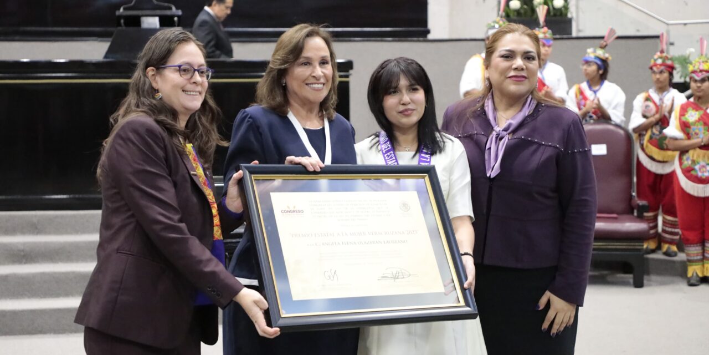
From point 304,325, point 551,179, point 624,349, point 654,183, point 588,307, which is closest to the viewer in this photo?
point 304,325

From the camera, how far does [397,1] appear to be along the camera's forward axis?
33.0 ft

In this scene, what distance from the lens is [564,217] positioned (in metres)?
2.64

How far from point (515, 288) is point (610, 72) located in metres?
7.07

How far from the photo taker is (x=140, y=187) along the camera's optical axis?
207 centimetres

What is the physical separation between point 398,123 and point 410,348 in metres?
0.74

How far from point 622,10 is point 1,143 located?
7063 mm

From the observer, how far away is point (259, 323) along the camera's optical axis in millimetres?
2076

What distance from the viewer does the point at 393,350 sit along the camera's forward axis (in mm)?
2459

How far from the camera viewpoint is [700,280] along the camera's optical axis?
657 cm

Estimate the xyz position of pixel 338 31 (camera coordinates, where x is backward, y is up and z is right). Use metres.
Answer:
(-9.75, 1.83, -0.20)

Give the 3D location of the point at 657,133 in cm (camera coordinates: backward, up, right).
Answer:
(-730, 41, 285)

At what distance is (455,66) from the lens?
9.05 m

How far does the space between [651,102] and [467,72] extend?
6.19 feet

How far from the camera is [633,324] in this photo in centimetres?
532

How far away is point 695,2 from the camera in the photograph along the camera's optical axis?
9.57 meters

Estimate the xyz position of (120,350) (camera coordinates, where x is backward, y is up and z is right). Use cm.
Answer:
(-209, -47, -63)

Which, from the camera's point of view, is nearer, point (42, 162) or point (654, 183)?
point (42, 162)

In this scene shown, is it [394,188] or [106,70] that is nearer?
[394,188]

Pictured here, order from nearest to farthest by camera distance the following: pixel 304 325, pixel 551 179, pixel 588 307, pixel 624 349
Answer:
pixel 304 325 < pixel 551 179 < pixel 624 349 < pixel 588 307

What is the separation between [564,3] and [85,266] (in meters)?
6.63

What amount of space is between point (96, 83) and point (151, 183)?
4489 millimetres

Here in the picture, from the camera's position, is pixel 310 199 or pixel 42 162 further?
pixel 42 162
